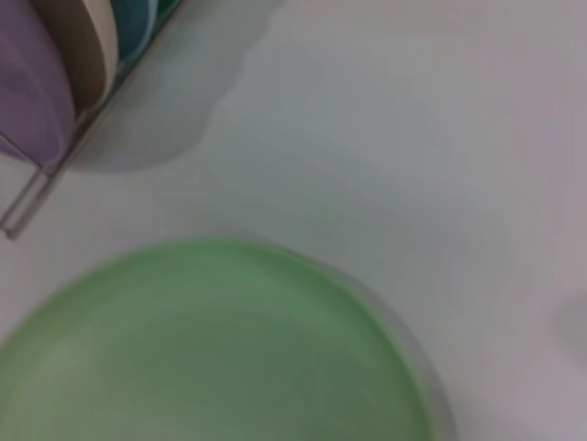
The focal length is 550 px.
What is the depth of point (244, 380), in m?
0.236
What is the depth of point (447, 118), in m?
0.281
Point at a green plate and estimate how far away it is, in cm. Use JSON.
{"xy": [210, 349], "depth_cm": 24.4}
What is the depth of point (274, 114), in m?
0.298
